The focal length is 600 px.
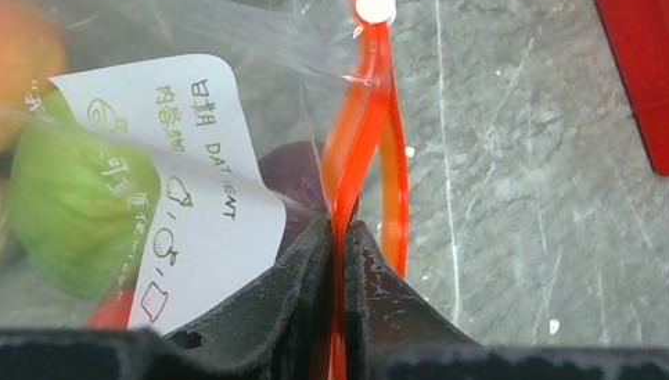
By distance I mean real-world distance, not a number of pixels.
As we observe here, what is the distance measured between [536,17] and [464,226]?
175 millimetres

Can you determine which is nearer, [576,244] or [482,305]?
[482,305]

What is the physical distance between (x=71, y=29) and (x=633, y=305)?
42.0cm

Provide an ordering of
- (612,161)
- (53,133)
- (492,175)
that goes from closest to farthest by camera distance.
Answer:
(53,133), (492,175), (612,161)

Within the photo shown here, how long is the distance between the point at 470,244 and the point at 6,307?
0.867ft

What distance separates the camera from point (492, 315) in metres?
0.392

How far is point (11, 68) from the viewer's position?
23.6 cm

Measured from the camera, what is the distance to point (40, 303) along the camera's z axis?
0.288m

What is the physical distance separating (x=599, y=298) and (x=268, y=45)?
29.5 cm

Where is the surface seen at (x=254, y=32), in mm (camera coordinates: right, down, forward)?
(-47, -93, 350)

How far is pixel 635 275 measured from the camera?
1.466 feet

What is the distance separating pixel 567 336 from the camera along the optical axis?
414mm

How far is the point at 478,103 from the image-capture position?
0.409 meters

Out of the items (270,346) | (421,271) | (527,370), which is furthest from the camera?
(421,271)

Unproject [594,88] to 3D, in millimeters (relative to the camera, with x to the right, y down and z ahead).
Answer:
(204, -80, 455)

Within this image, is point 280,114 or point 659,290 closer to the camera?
point 280,114

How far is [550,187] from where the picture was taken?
0.425m

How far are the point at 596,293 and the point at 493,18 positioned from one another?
21.3 centimetres

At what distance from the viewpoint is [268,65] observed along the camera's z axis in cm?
35.0

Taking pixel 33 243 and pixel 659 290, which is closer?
pixel 33 243

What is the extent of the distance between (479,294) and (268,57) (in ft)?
0.664

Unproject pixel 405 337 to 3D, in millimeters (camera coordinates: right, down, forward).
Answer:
(9, 19, 78)

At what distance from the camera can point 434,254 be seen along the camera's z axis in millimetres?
381
